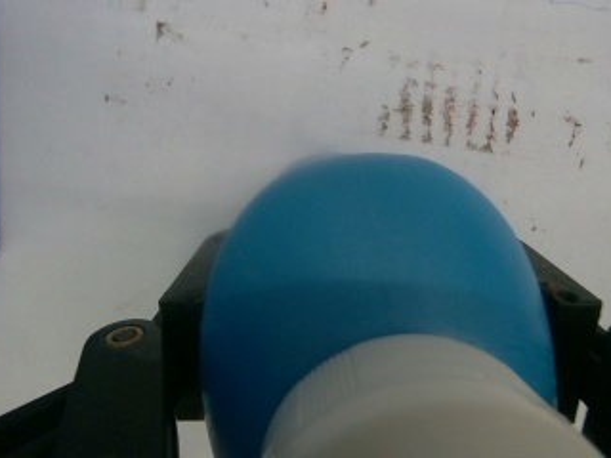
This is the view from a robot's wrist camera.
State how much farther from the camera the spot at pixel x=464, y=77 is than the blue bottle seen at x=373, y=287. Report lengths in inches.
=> 5.4 inches, approximately.
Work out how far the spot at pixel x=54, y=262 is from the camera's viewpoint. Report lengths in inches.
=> Close to 8.6 inches.
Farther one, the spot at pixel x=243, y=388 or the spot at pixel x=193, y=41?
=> The spot at pixel x=193, y=41.
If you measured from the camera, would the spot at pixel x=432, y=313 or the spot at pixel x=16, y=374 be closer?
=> The spot at pixel x=432, y=313 is closest.
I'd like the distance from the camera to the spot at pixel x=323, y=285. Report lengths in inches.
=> Estimated at 2.7 inches.
